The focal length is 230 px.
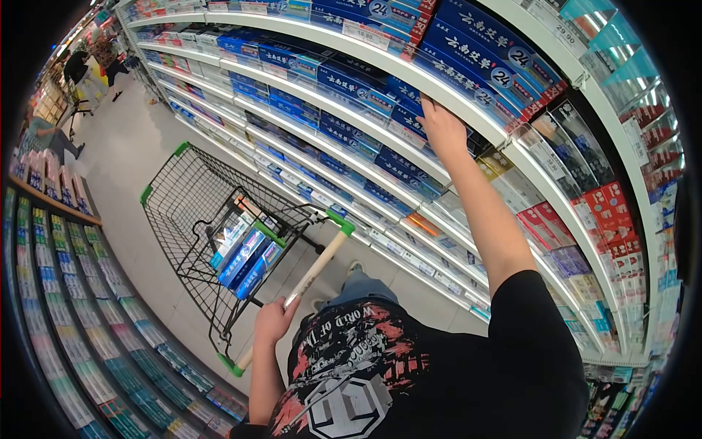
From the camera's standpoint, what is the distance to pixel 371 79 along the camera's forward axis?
45.8 cm

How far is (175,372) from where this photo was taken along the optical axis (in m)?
0.843

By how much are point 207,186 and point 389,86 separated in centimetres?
100.3

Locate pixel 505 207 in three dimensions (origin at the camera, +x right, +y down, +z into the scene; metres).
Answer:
(0.264, -0.035, 0.315)

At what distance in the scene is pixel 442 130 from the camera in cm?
37.6

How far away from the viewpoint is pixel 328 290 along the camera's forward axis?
4.546ft

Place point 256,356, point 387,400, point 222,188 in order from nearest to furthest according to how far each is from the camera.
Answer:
point 387,400
point 256,356
point 222,188

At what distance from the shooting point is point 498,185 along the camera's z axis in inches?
18.24

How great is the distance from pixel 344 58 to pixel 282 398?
2.396 ft

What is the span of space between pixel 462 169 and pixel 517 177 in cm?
18.3

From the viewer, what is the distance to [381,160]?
68.9 centimetres

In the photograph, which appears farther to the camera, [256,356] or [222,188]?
[222,188]

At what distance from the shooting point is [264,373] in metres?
0.391

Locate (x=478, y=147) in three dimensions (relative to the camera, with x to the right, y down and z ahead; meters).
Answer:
(0.315, -0.196, 0.460)

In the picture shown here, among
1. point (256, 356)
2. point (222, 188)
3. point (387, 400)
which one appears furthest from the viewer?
point (222, 188)

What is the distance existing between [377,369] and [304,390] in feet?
0.358

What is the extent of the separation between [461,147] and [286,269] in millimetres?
1242

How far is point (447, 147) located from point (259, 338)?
566 mm

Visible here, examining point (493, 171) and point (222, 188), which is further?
point (222, 188)

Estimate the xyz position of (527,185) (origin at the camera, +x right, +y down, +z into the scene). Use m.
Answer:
(0.414, -0.100, 0.397)

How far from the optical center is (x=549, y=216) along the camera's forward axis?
1.333 ft

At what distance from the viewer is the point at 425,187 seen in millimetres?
677
